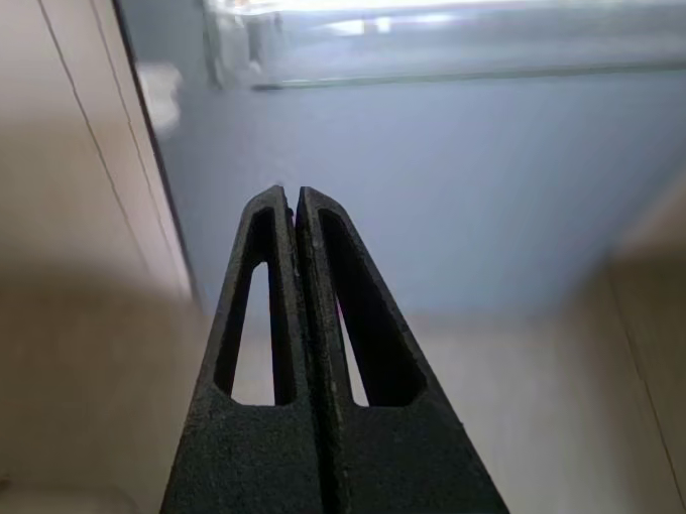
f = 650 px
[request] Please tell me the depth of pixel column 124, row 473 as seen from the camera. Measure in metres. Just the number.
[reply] 1.056
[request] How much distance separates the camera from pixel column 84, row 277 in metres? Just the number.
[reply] 1.106
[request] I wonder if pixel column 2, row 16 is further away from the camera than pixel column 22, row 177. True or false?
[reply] False.
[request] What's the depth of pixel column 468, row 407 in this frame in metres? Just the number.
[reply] 1.151
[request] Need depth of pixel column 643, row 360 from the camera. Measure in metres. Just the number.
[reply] 1.218
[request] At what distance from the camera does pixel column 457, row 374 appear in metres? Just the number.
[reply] 1.173
